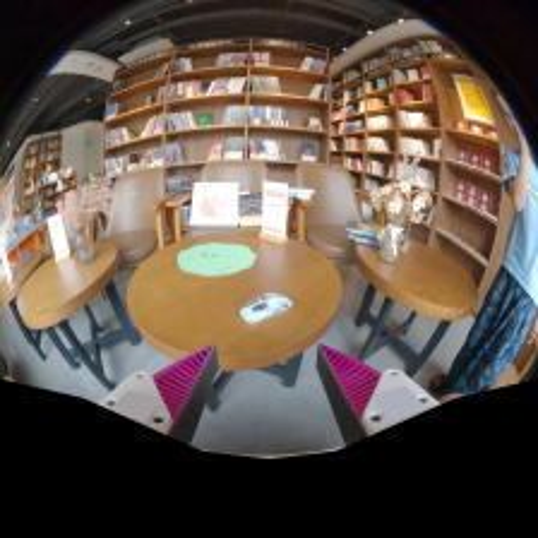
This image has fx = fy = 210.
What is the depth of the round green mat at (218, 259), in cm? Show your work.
Actual size ≈ 23.9 cm
Edge pixels: (178, 259), (253, 259)
Size in pixels = 253 - 178 = 75 px
Depth = focal length · actual size / size in pixels = 210 · 23.9 / 75 = 66.9 cm
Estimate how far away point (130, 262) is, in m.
0.92
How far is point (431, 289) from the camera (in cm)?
52.3
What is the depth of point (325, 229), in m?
1.27
